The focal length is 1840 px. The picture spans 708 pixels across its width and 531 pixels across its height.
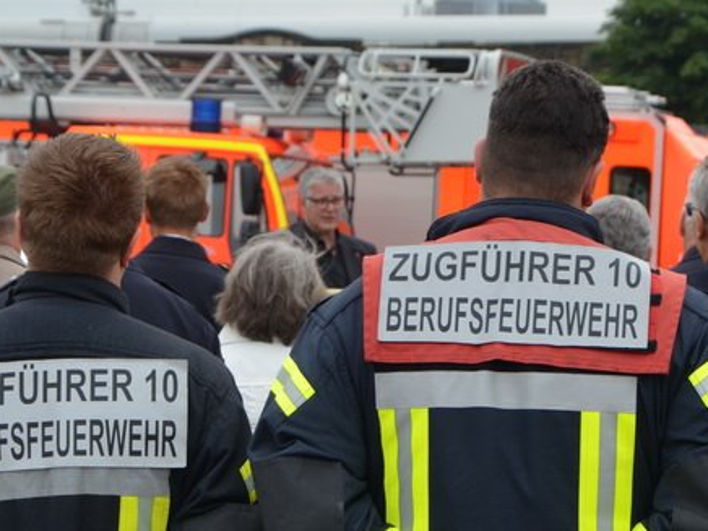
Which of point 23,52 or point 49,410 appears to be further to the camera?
point 23,52

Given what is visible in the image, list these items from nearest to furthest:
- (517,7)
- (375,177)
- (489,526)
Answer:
(489,526), (375,177), (517,7)

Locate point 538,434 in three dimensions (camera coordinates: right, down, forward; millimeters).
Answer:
(335, 308, 3335)

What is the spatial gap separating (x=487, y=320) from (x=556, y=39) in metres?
39.9

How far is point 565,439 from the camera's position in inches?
131

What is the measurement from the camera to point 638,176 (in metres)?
15.0

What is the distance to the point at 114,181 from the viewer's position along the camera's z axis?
12.8 feet

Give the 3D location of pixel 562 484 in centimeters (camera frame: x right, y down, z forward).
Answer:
(38, 40, 333)

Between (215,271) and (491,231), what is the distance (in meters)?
3.99

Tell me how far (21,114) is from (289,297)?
12.5m

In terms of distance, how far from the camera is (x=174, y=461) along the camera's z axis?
377cm

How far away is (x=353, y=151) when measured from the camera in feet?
55.6

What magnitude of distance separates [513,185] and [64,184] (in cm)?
97

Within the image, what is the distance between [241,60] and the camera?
18.4 metres

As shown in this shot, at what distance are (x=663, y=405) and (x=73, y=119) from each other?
13.8m

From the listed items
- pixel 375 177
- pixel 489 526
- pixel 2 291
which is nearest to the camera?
pixel 489 526

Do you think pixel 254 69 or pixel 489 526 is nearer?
pixel 489 526

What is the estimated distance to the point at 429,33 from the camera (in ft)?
141

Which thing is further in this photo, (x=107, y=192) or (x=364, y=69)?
(x=364, y=69)

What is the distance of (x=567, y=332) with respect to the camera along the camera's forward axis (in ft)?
11.0

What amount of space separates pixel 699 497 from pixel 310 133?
14631mm

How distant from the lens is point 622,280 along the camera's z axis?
339cm

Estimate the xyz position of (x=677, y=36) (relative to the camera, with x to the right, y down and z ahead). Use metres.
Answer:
(6.56, -4.65, 36.99)
